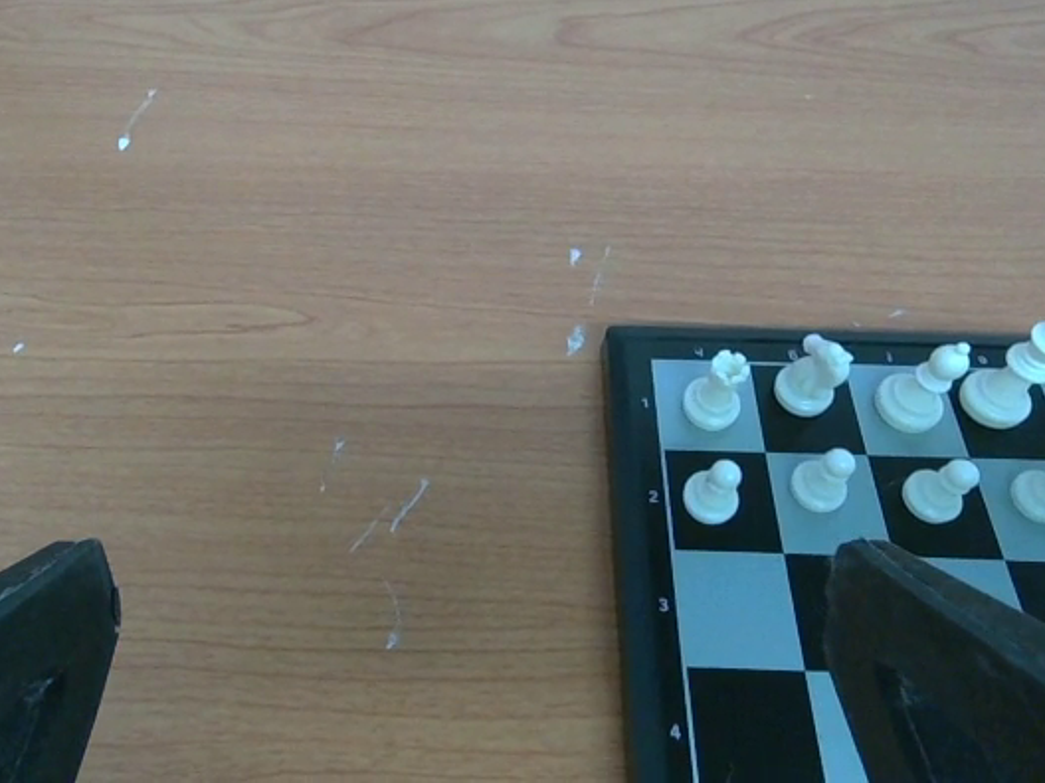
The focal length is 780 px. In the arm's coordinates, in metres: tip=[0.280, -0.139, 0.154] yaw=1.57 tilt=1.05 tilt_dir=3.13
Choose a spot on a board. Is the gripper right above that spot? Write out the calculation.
Board: at (729, 693)
Going straight down, the gripper lands at: (462, 734)
Error right in the picture ~ 0.071 m
Error up in the picture ~ 0.008 m
Picture right, in the arm's axes = (cos(yaw), sin(yaw)) = (cos(1.57), sin(1.57)) = (0.001, 1.000)
Picture up, in the arm's axes = (-sin(yaw), cos(yaw)) = (-1.000, 0.001)
Move = error right * picture right + error up * picture up = 0.071 * (0.001, 1.000) + 0.008 * (-1.000, 0.001) = (-0.008, 0.071) m
Target = tip + move = (0.280, -0.139) + (-0.008, 0.071) = (0.272, -0.068) m
Length of the move = sqrt((-0.008)**2 + 0.071**2) = 0.071 m
Lined up (within 0.02 m)? 0.071 >= 0.02, so no
